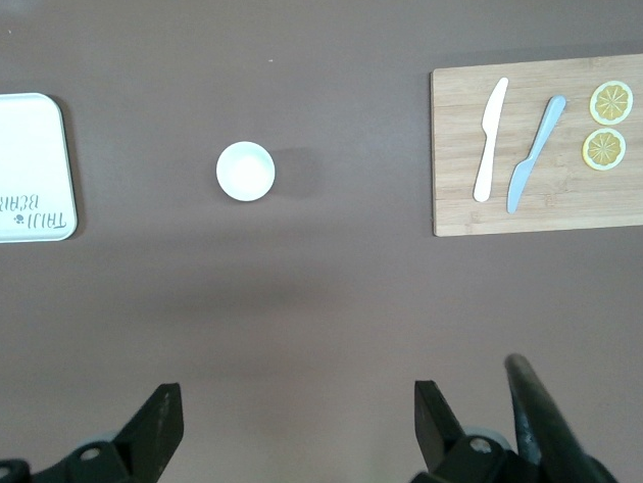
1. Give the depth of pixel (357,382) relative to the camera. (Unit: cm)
65.0 centimetres
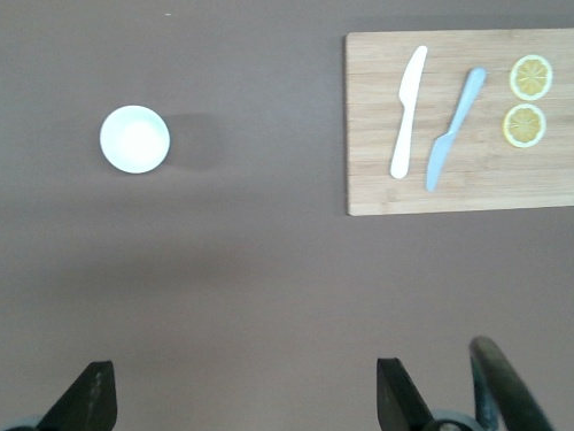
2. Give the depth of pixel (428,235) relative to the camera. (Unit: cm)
63.3 centimetres
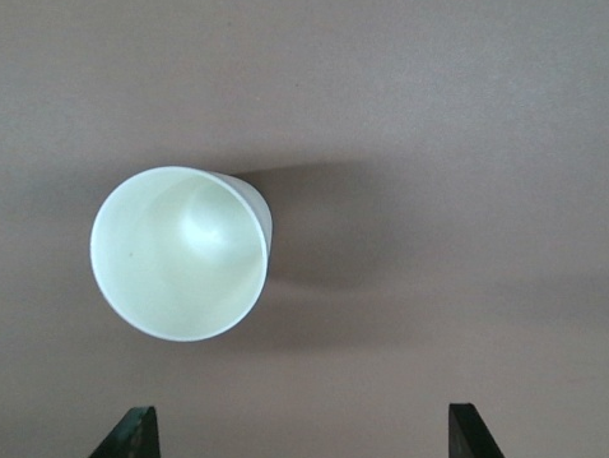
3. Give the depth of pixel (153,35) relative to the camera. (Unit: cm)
28.2 centimetres
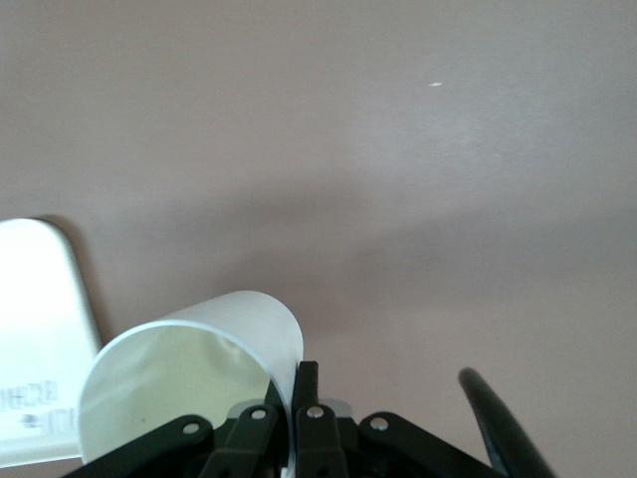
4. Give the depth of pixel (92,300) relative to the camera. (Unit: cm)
34.2 centimetres
